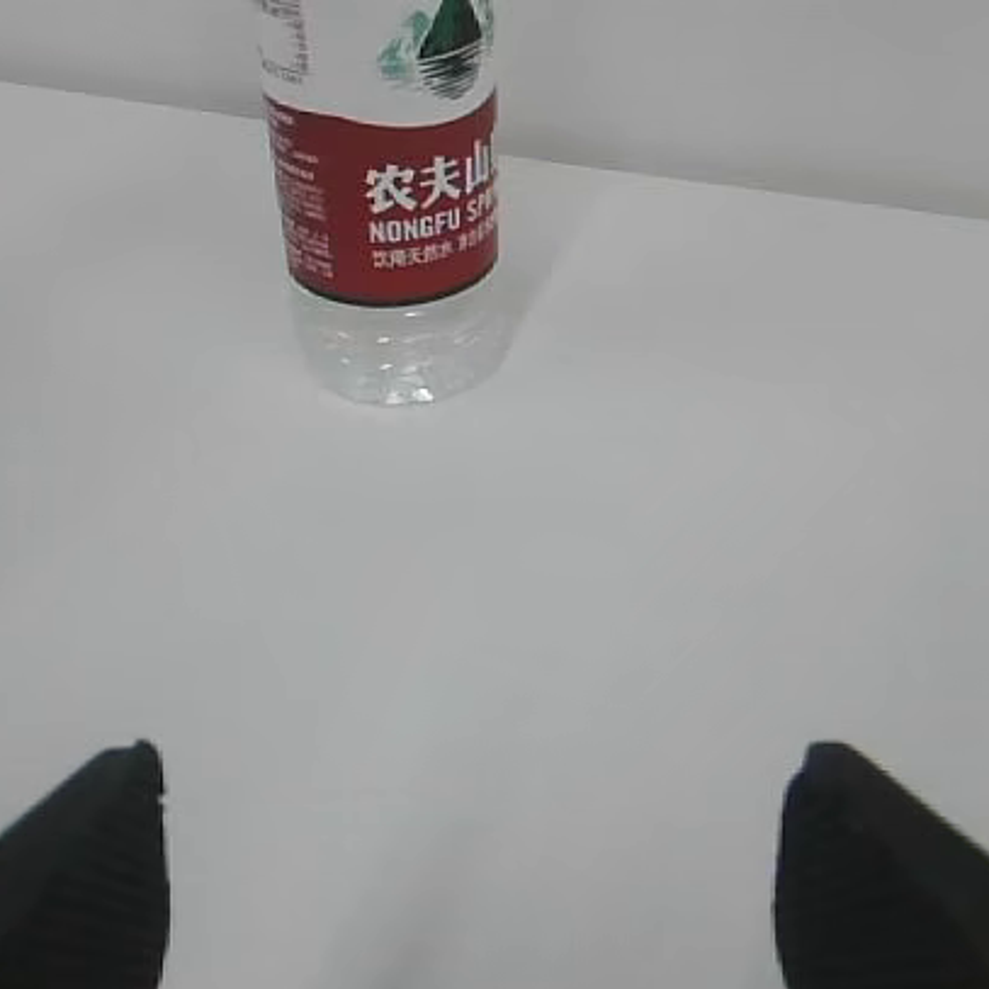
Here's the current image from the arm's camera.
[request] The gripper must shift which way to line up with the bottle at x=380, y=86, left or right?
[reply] Left
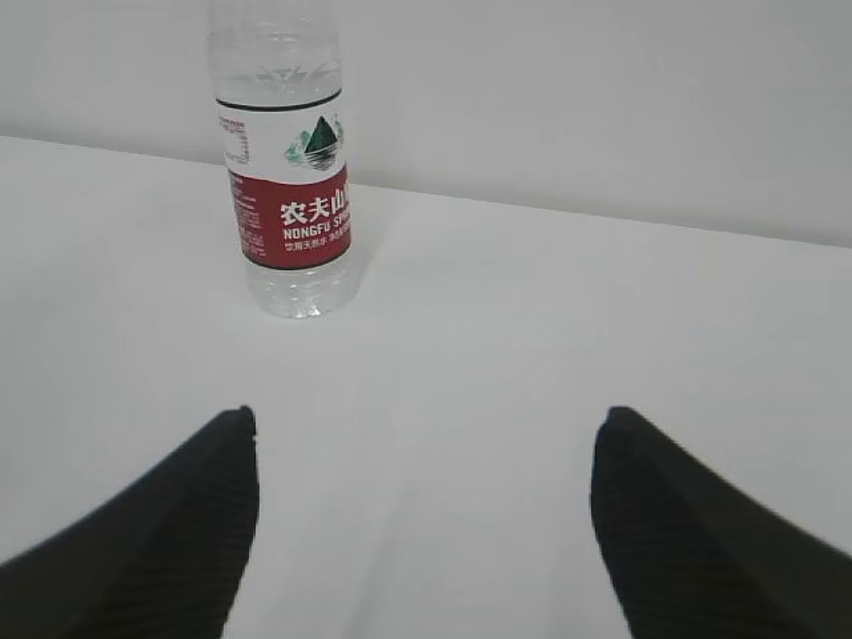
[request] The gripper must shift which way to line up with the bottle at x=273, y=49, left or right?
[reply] Left
